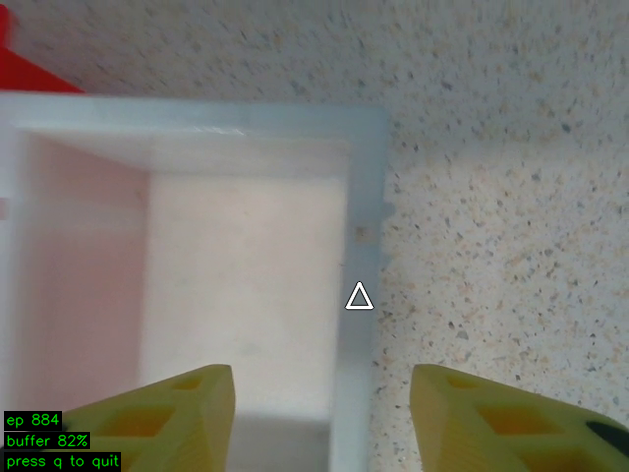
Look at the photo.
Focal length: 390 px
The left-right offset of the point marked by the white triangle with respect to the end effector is 1.1cm right.
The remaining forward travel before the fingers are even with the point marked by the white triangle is 2.2cm.
